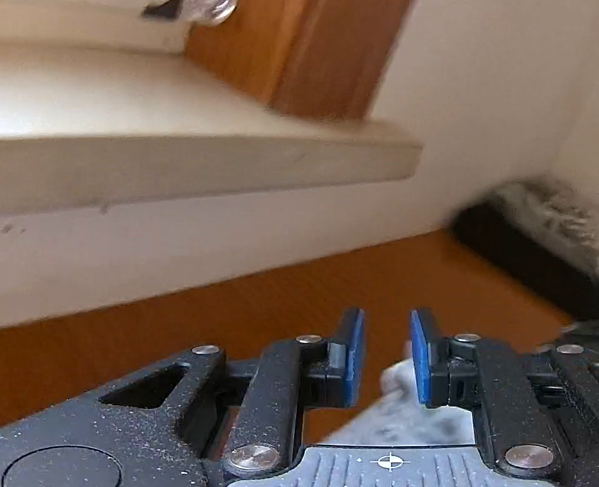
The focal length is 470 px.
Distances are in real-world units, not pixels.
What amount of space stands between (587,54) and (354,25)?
0.523m

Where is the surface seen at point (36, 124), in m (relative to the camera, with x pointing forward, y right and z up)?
(0.140, -0.093, 0.037)

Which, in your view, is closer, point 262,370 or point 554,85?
point 262,370

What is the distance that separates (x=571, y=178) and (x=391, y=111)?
1.827 ft

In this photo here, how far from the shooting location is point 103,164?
6.13 inches

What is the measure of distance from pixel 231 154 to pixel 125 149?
51 millimetres

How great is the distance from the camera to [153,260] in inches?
9.72

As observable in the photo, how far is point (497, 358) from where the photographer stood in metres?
0.088

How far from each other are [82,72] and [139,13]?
3.19 inches

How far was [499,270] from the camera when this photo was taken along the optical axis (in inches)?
17.69

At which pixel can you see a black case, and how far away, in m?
(513, 253), 0.457 m

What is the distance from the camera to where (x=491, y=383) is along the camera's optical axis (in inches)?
3.06

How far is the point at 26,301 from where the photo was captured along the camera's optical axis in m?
0.201

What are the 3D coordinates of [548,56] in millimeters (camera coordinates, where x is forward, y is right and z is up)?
(452, 280, 214)

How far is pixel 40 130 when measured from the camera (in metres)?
0.137

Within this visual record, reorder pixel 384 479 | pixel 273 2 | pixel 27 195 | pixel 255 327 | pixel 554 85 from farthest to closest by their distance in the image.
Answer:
pixel 554 85, pixel 255 327, pixel 273 2, pixel 27 195, pixel 384 479

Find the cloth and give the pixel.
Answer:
[418,423]

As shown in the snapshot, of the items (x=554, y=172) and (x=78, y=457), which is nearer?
(x=78, y=457)

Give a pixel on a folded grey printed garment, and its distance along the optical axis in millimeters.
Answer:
[594, 228], 537 millimeters

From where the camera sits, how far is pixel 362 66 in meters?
0.255
